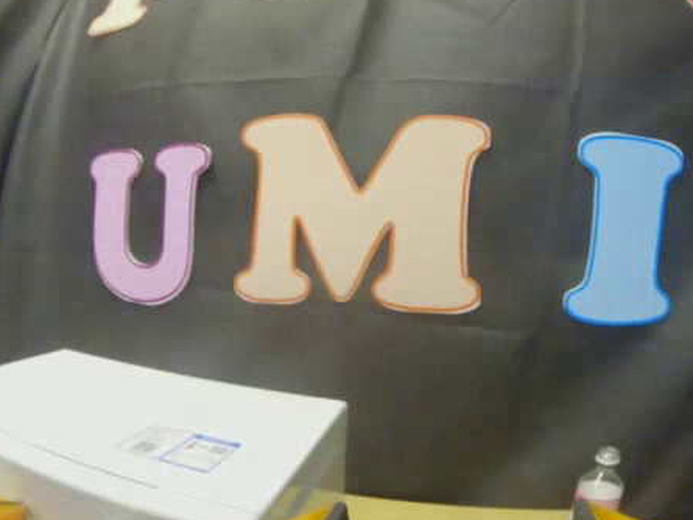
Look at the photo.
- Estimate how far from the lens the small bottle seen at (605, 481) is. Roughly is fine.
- About 49cm from the camera.
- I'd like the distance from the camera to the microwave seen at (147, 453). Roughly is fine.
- It's 36cm away.
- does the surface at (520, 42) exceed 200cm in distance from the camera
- no
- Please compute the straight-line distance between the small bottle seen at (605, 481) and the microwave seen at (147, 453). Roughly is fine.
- roughly 51cm
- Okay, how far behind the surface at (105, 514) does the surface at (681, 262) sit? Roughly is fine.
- I'd say 32cm.
